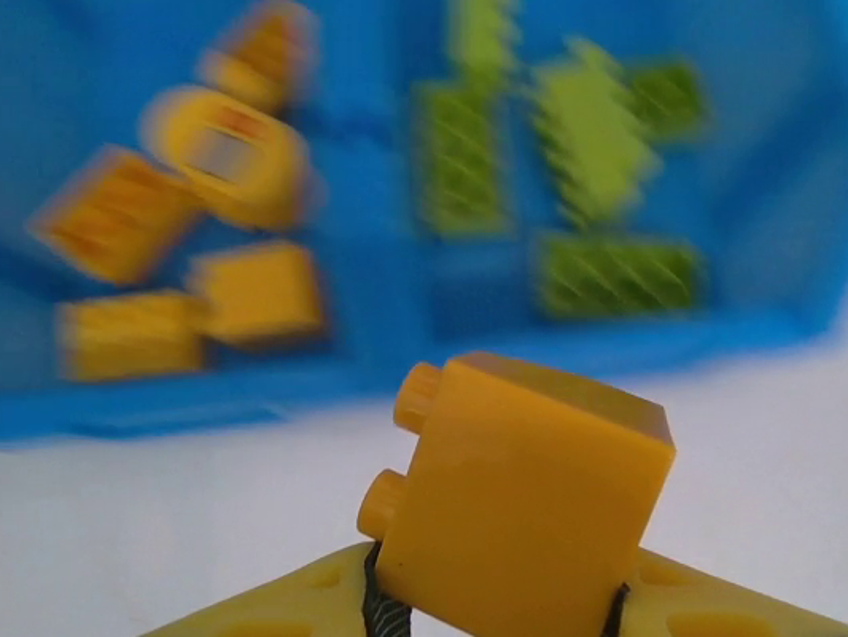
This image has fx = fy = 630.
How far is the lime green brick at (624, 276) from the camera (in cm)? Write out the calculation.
Physical span: about 6.5 cm
Endpoints: (541, 276), (700, 276)
Apparent span = 700 - 541 = 159 px
Depth = focal length * physical span / apparent span = 630 * 6.5 / 159 = 25.8 cm
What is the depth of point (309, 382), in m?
0.209
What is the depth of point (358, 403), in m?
0.264
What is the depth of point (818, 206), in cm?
19.6
